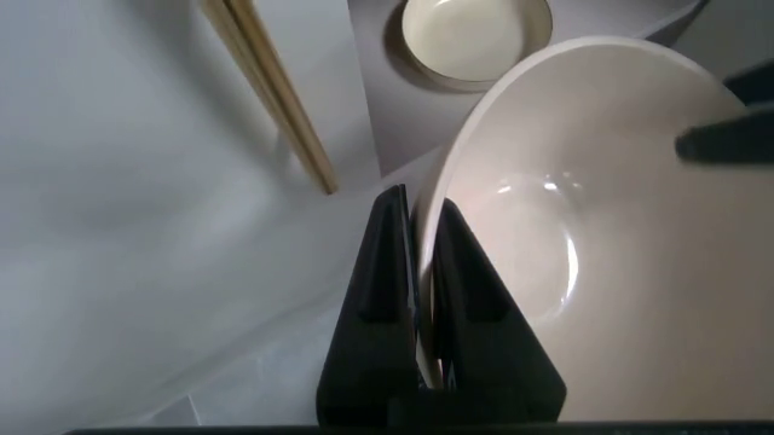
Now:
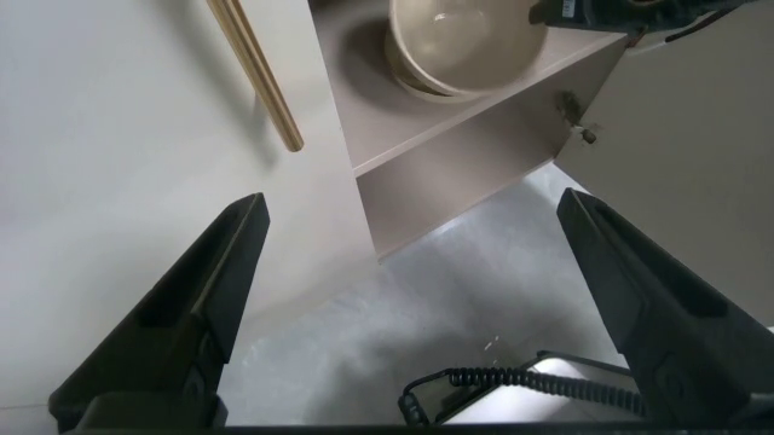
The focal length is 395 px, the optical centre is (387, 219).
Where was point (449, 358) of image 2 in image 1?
hidden
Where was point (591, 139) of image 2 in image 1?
hidden
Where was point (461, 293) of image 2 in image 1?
hidden
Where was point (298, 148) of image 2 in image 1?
[330, 191]
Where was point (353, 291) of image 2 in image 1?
hidden
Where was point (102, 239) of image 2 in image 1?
[102, 292]
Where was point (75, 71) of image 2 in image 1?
[43, 132]
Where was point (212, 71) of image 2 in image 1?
[223, 109]
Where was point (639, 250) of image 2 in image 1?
on the gripper
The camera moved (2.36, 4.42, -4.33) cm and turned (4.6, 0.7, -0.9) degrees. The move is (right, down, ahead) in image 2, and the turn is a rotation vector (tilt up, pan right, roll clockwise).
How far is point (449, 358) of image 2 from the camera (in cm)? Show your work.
Match in image 1: hidden, so can't triangulate
Estimated depth ≈ 74.5 cm
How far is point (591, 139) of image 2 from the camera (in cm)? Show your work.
Match in image 1: hidden, so can't triangulate
Estimated depth ≈ 59.5 cm
